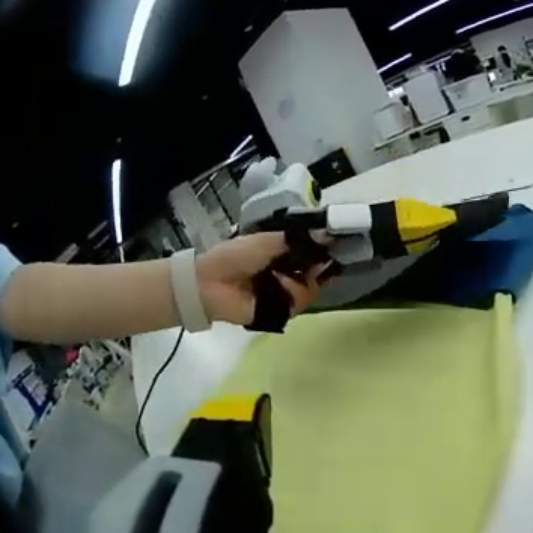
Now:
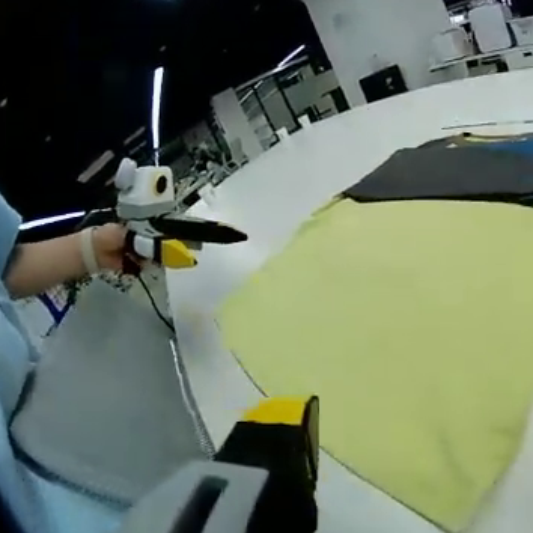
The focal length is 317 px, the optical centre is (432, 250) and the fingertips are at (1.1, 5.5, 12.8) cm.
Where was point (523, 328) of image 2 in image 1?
[465, 449]
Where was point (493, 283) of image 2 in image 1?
[432, 402]
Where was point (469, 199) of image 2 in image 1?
[406, 305]
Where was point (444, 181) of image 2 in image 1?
[383, 285]
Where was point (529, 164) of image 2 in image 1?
[464, 256]
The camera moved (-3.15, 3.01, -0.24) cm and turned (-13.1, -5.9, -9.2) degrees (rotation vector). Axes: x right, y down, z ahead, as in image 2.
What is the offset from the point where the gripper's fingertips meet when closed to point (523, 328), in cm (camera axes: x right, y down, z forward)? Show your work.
Same point in image 1: (465, 449)
Lens distortion: too large to triangulate
Depth ≈ 17.4 cm
Right of the camera ≈ 5.3 cm
Down from the camera ≈ 4.5 cm
From the fingertips = (right, down, depth) - fingertips = (5.3, 4.5, 17.4) - (1.1, 5.5, 12.8) = (4.2, -1.0, 4.6) cm
Between the fingers? no
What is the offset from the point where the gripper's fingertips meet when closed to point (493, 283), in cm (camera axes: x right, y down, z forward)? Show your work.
Same point in image 1: (432, 402)
Lens distortion: noticeable, but triangulation still works here
Corrected for the turn = (432, 402) rotated by (13.1, 5.9, 9.2) degrees = (446, 322)
Parallax in x = 446 - 493 = -47 px
Pixels from centre = 446 - 432 = 14 px
Depth = (focal length · move right - pixels from centre · move ahead) / parallax = (317 · (-3.15) - 14 · (-0.24)) / (-47) = (-998.55 - (-3.36)) / (-47) = -995.19 / (-47) = 21.2 cm
Right of the camera = (x - centre x) · depth / focal length = (493 - 432) · 21.2 / 317 = 4.1 cm
Down from the camera = (y - centre y) · depth / focal length = (283 - 250) · 21.2 / 317 = 2.2 cm
From the fingertips = (right, down, depth) - fingertips = (4.1, 2.2, 21.2) - (1.1, 5.5, 12.8) = (3.0, -3.3, 8.4) cm
Between the fingers? no
